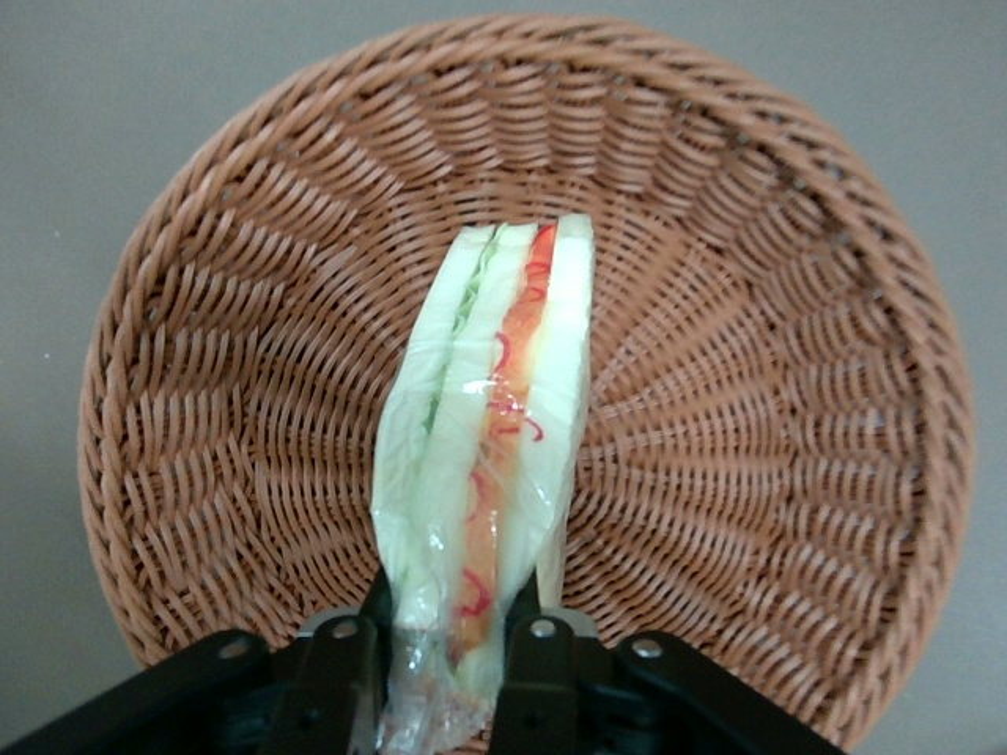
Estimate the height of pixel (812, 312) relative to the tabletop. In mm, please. 29 mm
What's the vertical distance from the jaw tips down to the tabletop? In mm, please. 94 mm
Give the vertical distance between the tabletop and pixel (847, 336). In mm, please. 40 mm
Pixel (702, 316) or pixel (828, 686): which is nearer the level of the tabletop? pixel (702, 316)
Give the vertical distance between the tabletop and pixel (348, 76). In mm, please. 56 mm
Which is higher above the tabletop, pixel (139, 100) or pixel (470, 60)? pixel (470, 60)
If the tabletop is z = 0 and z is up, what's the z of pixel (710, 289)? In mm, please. 15 mm
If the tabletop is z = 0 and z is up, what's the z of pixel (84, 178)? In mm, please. 0 mm
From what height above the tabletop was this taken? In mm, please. 250 mm
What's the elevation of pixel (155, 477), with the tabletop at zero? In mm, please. 38 mm
